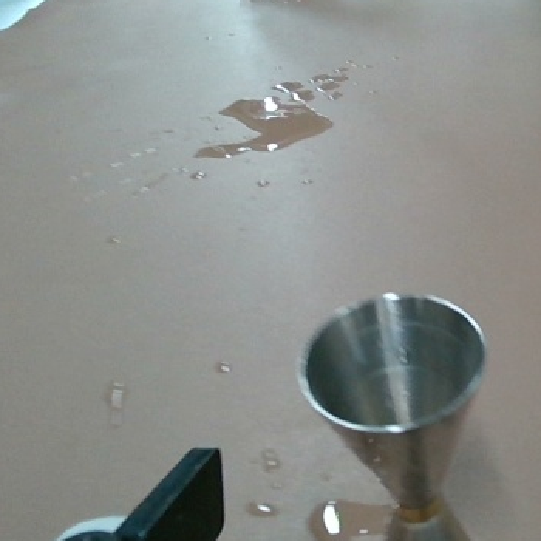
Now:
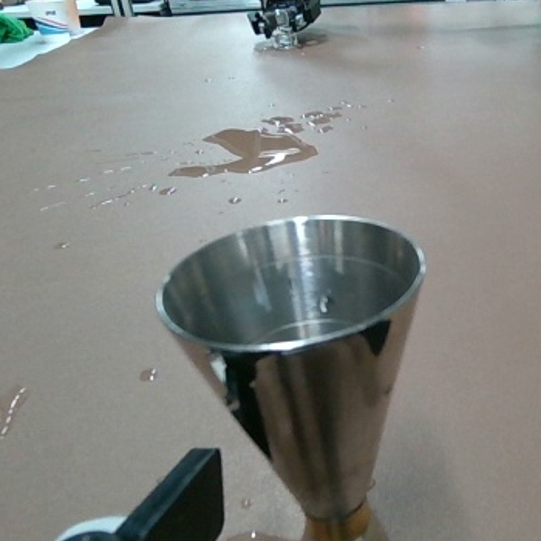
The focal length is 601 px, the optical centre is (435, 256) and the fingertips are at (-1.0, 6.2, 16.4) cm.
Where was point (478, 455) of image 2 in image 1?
[507, 429]
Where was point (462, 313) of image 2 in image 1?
[484, 295]
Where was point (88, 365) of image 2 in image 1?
[170, 359]
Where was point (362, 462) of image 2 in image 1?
[439, 472]
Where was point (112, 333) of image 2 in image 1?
[182, 327]
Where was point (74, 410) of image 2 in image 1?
[169, 401]
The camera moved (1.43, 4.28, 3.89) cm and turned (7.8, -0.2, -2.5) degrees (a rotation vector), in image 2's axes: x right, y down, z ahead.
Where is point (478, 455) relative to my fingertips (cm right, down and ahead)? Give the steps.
Same point in image 1: (507, 429)
Lens distortion: small
With the camera's turn undone = (507, 429) rotated by (-7.8, 0.2, 2.5) degrees = (503, 525)
Shift in y = 525 − 455 = 70 px
Pixels from centre = 525 − 256 = 269 px
Depth = (focal length × move down − pixels from centre × move ahead) ÷ shift = (601 × 4.28 − 269 × 3.89) ÷ 70 = (2572.28 − 1046.41) ÷ 70 = 1525.87 ÷ 70 = 21.8 cm
Right of the camera = (x − centre x) × depth ÷ focal length = (478 − 435) × 21.8 ÷ 601 = 1.6 cm
Down from the camera = (y − centre y) × depth ÷ focal length = (455 − 256) × 21.8 ÷ 601 = 7.2 cm
Offset = (right, down, depth) − fingertips = (1.6, 7.2, 21.8) − (-1.0, 6.2, 16.4) = (2.6, 1.0, 5.4) cm
Between the fingers? no
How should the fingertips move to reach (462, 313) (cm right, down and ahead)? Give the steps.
Same point in image 1: (484, 295)
Lens distortion: small
With the camera's turn undone = (484, 295) rotated by (-7.8, 0.2, 2.5) degrees = (483, 381)
Shift in y = 381 − 313 = 68 px
Pixels from centre = 381 − 256 = 125 px
Depth = (focal length × move down − pixels from centre × move ahead) ÷ shift = (601 × 4.28 − 125 × 3.89) ÷ 68 = (2572.28 − 486.25) ÷ 68 = 2086.03 ÷ 68 = 30.7 cm
Right of the camera = (x − centre x) × depth ÷ focal length = (462 − 435) × 30.7 ÷ 601 = 1.4 cm
Down from the camera = (y − centre y) × depth ÷ focal length = (313 − 256) × 30.7 ÷ 601 = 2.9 cm
Offset = (right, down, depth) − fingertips = (1.4, 2.9, 30.7) − (-1.0, 6.2, 16.4) = (2.4, -3.3, 14.3) cm
Between the fingers? no
